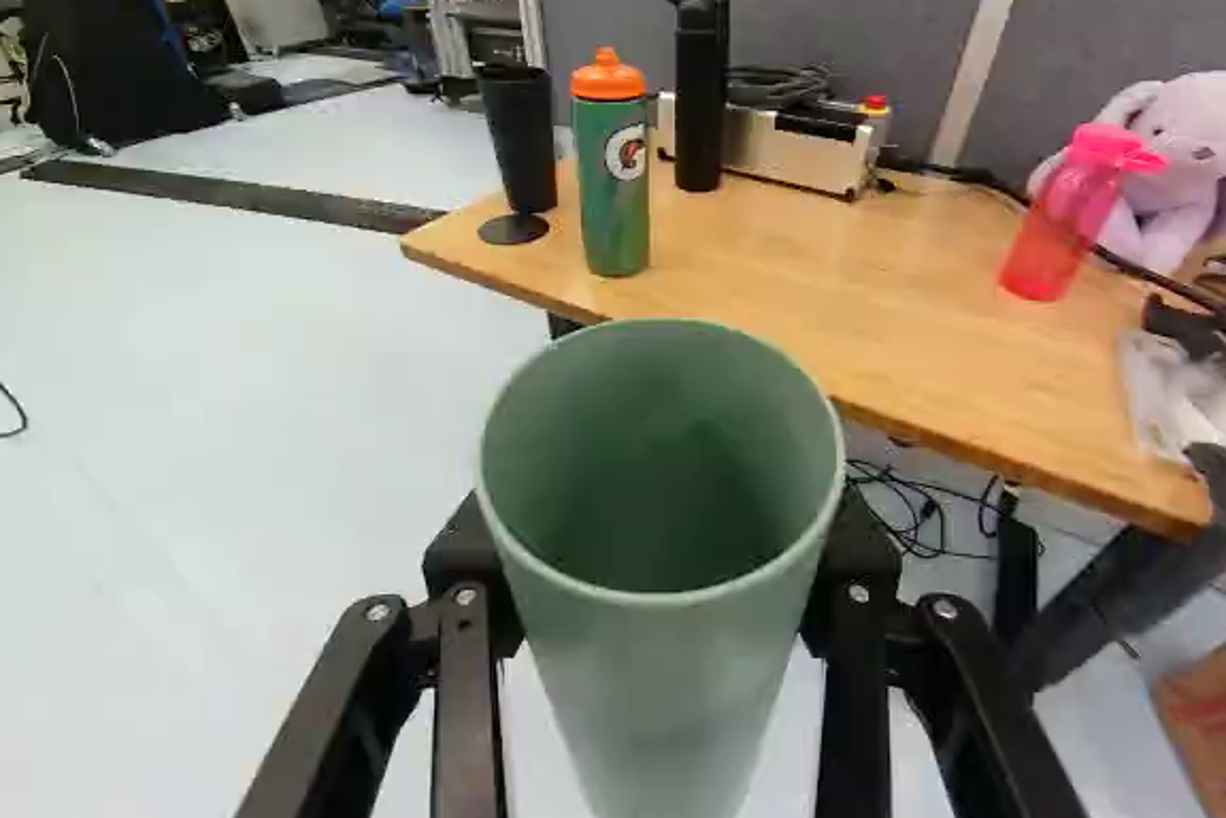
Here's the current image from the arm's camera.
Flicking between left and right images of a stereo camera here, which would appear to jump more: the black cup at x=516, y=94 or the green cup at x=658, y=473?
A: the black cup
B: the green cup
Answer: B
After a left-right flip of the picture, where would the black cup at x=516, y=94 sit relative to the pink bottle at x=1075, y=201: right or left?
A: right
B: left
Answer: A
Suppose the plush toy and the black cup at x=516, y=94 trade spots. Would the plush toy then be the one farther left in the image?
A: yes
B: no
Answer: A
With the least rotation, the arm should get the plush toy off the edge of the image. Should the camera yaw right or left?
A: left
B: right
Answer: A
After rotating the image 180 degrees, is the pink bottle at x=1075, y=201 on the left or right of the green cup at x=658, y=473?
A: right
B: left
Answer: B
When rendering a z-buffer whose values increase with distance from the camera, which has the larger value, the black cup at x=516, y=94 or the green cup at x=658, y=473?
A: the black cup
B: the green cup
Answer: A
